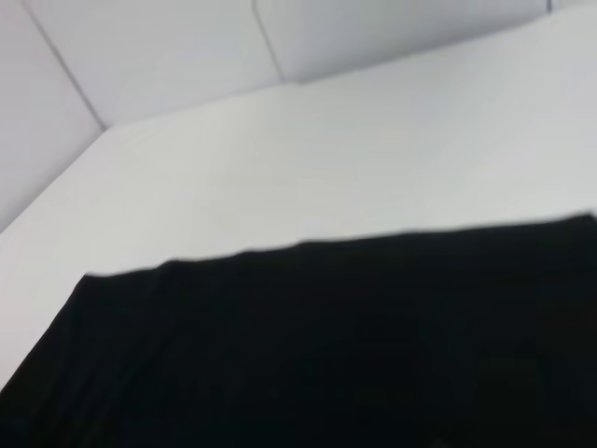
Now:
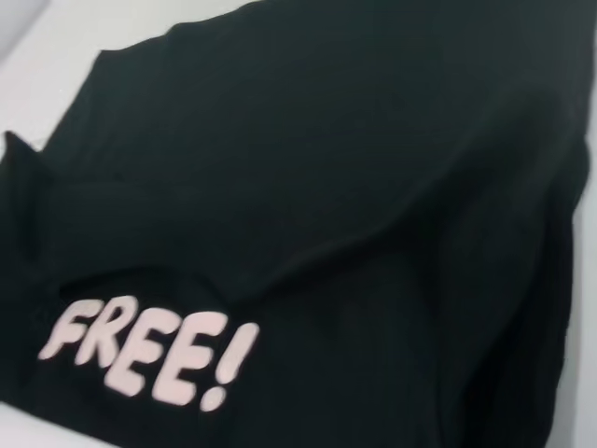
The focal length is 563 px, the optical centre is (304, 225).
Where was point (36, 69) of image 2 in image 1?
out of view
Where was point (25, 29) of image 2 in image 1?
out of view
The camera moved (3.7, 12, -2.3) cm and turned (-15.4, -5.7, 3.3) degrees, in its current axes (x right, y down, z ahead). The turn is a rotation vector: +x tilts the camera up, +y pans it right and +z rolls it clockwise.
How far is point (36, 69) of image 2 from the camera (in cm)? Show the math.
In image 1: out of view, so can't triangulate
Estimated depth ≈ 78.3 cm
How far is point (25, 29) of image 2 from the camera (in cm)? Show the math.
In image 1: out of view, so can't triangulate
Estimated depth ≈ 91.4 cm
